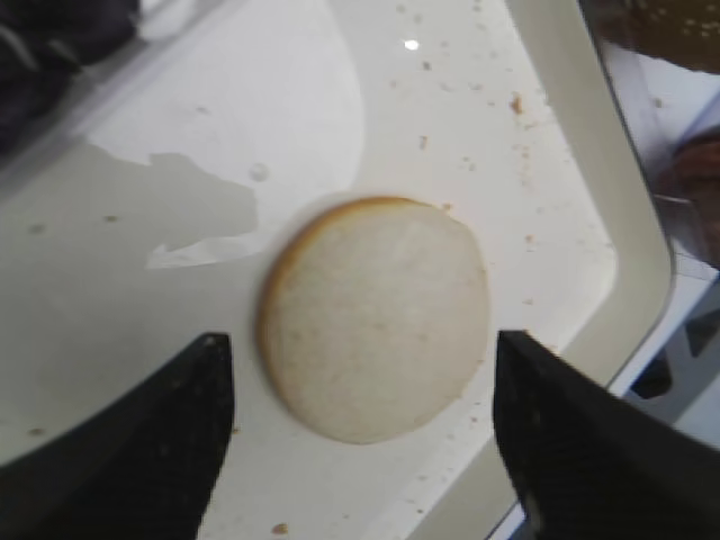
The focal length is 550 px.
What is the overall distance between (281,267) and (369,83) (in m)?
0.068

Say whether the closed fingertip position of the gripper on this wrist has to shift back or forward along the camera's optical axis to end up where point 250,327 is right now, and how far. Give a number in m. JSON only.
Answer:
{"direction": "forward", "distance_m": 0.065}

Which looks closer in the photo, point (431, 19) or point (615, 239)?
point (431, 19)

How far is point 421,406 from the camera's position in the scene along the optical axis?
0.228 meters

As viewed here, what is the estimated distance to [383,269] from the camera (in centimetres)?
20.2

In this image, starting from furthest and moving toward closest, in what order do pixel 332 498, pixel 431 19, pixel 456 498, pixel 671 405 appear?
pixel 671 405, pixel 456 498, pixel 332 498, pixel 431 19

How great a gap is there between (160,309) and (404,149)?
0.099 metres

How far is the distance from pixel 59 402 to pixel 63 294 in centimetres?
3.4

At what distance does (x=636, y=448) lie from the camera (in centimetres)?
7.2

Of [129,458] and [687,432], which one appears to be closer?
[129,458]

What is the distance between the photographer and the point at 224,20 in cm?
15.7

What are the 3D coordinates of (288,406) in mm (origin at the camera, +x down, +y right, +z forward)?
(57, -26, 196)

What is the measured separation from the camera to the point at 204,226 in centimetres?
16.9

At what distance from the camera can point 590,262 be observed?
270mm

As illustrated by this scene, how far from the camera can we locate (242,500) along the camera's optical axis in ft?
0.668

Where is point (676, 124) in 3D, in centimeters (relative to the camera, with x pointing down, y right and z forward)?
(-6.0, 15.7, 27.6)

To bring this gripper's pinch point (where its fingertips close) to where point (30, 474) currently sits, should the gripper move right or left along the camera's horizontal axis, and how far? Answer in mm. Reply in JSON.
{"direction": "left", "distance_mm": 41}

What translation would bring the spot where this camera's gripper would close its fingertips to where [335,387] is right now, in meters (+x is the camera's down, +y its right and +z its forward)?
(0.024, -0.010, 0.079)

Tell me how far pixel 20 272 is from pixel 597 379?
0.782 feet

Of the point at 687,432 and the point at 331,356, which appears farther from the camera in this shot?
the point at 687,432

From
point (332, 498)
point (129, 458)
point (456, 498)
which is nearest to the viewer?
point (129, 458)

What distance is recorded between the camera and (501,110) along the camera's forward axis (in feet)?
0.713

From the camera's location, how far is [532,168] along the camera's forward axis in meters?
0.234

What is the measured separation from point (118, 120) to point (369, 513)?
0.611 feet

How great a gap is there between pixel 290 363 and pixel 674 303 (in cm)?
23.7

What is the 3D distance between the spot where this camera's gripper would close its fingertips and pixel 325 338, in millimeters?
73

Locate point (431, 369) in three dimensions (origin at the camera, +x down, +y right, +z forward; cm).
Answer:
(5.1, 2.9, 22.5)
